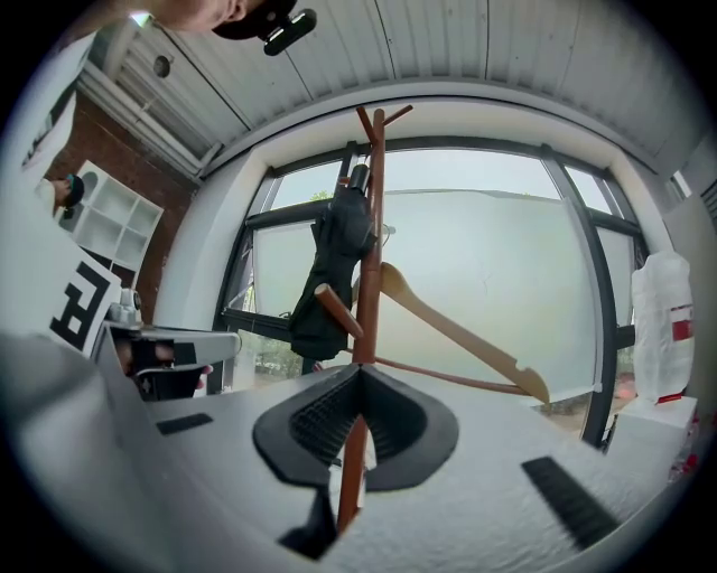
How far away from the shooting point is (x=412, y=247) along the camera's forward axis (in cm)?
90.2

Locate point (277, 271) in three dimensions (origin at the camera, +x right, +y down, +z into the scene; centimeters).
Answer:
(-62.3, -8.0, 119.3)

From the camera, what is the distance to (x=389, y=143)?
1.160m

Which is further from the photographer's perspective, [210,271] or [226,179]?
[226,179]

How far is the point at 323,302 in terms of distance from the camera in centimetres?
17.3

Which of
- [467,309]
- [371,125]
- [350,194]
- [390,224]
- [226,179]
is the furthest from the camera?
[226,179]

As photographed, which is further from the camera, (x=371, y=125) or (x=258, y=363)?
(x=258, y=363)

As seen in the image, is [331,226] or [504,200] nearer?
[331,226]

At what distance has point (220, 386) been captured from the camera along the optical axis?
972mm

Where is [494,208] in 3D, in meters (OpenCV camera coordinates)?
(0.813, -0.445, 0.820)

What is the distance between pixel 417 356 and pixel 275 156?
2038 mm

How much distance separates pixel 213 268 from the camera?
104.3cm

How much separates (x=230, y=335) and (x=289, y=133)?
5.656 feet

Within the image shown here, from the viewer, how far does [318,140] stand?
1192 mm

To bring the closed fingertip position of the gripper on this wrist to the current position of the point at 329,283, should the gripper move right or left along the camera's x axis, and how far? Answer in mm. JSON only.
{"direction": "left", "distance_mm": 30}

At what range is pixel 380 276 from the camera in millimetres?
249

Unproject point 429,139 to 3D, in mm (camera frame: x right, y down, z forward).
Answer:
(555, -1146, 1062)

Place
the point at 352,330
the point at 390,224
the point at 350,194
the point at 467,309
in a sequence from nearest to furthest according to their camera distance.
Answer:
1. the point at 352,330
2. the point at 350,194
3. the point at 467,309
4. the point at 390,224

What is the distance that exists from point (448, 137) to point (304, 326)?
65.10 inches

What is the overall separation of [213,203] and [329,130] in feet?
3.878

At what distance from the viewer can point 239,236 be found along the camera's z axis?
48.64 inches

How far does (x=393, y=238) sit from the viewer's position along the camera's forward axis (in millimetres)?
947

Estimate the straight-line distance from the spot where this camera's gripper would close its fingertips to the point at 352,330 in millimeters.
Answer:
99

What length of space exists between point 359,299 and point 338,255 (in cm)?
6.8

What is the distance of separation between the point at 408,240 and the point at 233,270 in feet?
4.306

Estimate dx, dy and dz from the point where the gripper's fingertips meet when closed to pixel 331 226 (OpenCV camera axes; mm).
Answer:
(-33, -128, 114)

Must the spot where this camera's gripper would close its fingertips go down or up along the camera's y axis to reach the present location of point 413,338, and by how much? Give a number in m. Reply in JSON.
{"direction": "down", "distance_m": 0.222}
